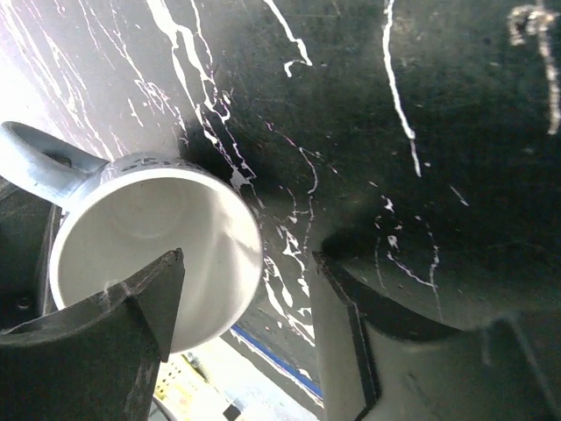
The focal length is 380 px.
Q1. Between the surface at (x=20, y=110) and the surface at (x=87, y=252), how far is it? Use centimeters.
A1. 44.5 centimeters

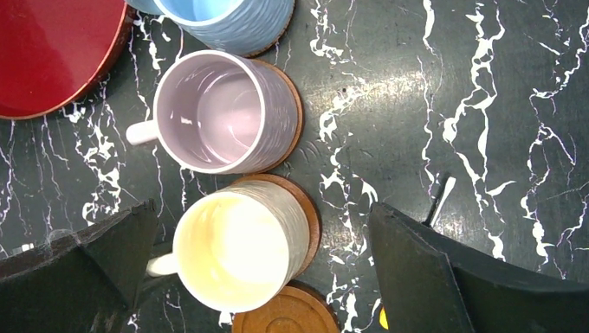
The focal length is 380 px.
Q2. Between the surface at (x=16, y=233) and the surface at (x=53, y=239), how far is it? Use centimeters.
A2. 5.7 centimeters

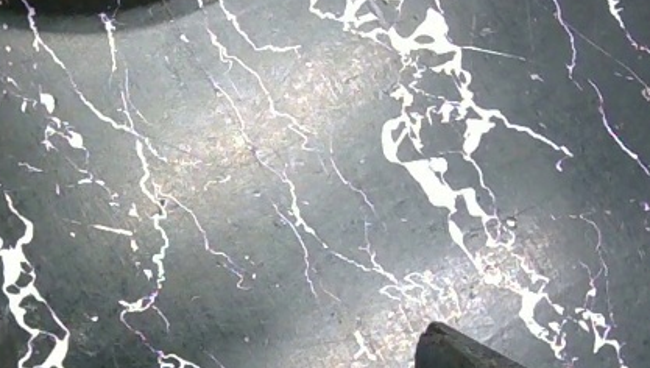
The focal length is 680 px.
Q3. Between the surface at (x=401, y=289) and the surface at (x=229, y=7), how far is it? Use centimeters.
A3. 15.4 centimeters

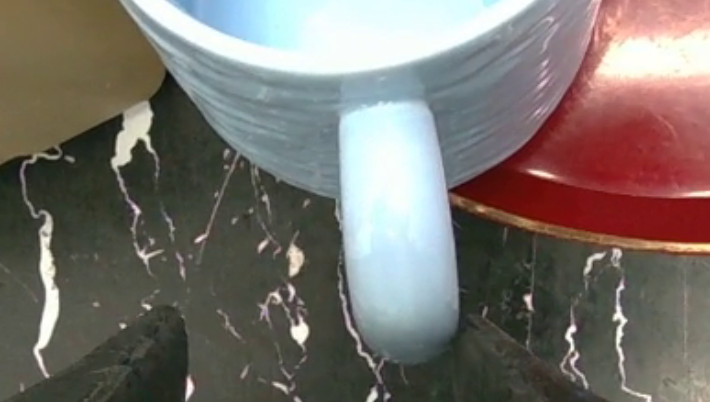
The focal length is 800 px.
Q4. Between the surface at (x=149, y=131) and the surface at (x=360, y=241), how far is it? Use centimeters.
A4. 14.7 centimeters

